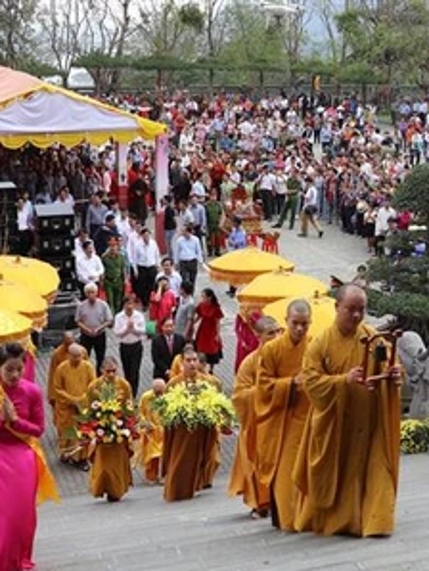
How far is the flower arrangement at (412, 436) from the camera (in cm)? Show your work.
Endpoints: (414, 418), (414, 454)
Real size: about 36.8 cm
Size in pixels = 454 - 418 = 36 px
Focal length: about 1150 px
Depth = focal length * real size / size in pixels = 1150 * 36.8 / 36 = 1175.6 cm
